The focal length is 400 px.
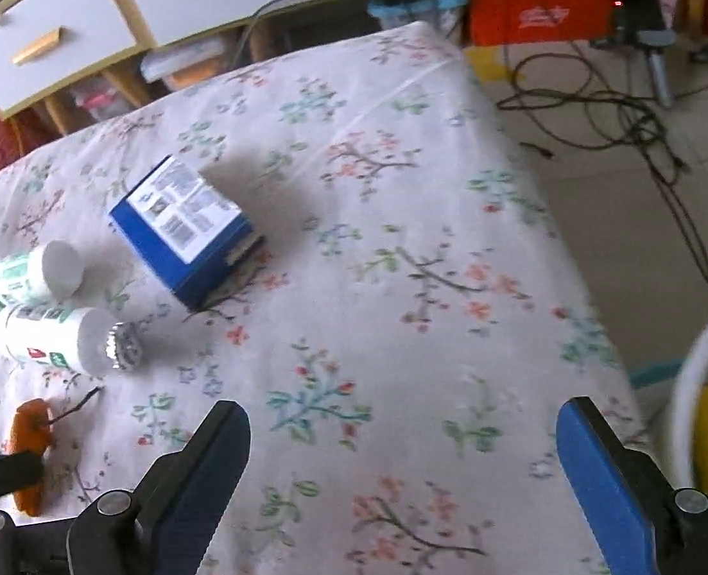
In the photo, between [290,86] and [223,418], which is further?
[290,86]

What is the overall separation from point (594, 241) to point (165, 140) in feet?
1.668

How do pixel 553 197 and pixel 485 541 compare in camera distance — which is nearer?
pixel 485 541

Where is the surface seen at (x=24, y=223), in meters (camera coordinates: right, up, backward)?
(-0.294, 0.052, -0.316)

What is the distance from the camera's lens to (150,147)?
310 millimetres

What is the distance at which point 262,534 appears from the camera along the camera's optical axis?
17.1 centimetres

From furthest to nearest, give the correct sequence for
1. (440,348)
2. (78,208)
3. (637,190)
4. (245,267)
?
(637,190), (78,208), (245,267), (440,348)

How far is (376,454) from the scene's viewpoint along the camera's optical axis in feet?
0.584

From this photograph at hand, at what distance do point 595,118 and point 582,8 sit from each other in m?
0.229

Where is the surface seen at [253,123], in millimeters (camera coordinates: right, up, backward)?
(-72, 112, -291)

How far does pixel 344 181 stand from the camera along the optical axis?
0.248 meters

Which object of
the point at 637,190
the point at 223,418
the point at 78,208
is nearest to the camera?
the point at 223,418

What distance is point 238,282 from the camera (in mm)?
233

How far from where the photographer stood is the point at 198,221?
22.9 cm

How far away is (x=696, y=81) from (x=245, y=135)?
84.8 cm

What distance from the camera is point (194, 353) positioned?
0.220 metres

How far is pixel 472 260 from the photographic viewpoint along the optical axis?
0.208 m

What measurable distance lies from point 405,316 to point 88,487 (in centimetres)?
19.6

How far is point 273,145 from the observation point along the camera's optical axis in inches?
10.84

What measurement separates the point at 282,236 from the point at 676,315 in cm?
48.8

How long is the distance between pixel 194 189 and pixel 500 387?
0.191m

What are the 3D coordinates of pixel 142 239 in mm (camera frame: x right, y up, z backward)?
(-121, 26, -234)

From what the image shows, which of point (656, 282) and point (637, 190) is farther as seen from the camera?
point (637, 190)
